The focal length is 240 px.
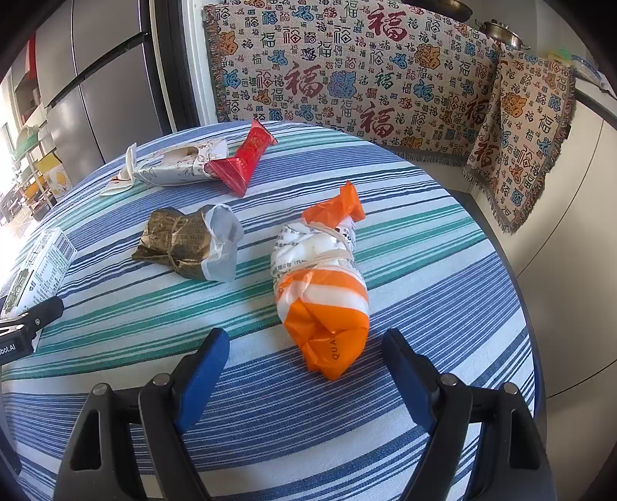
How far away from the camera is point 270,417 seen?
9.7 cm

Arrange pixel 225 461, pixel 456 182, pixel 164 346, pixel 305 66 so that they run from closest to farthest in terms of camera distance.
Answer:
pixel 225 461
pixel 164 346
pixel 305 66
pixel 456 182

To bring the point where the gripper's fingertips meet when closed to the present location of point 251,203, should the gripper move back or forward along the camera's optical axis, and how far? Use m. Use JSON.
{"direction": "forward", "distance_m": 0.065}

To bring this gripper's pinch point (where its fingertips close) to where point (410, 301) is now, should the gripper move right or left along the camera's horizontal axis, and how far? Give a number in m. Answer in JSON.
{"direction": "right", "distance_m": 0.064}

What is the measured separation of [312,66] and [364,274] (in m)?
0.71

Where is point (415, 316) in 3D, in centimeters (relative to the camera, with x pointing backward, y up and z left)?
(-13.0, -3.0, -6.6)

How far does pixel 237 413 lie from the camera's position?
0.317 ft

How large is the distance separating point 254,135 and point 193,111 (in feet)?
2.02

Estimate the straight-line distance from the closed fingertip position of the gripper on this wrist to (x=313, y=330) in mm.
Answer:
31

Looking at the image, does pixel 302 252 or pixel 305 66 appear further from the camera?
pixel 305 66

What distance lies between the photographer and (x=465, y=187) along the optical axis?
31.11 inches

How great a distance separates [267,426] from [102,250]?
0.667 feet

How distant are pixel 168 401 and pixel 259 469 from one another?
58 millimetres

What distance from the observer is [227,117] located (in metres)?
0.67

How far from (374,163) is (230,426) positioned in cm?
27.3

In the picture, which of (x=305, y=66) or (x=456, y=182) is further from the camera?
(x=456, y=182)

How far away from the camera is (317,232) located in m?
0.12

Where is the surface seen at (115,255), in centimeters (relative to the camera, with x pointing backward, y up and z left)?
(-15.7, 1.0, 16.3)

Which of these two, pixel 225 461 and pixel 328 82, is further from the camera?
pixel 328 82

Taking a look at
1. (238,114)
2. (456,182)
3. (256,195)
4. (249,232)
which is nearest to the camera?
(249,232)

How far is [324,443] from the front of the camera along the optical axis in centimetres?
8.9

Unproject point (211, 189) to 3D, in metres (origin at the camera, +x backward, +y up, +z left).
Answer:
(-0.211, 0.076, 0.091)

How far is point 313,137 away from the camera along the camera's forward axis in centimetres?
28.9

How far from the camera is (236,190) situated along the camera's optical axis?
197mm

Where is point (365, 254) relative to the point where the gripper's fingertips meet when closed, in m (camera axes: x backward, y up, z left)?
(-0.031, 0.045, -0.041)

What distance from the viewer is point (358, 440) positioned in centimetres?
8.9

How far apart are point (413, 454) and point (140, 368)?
155 mm
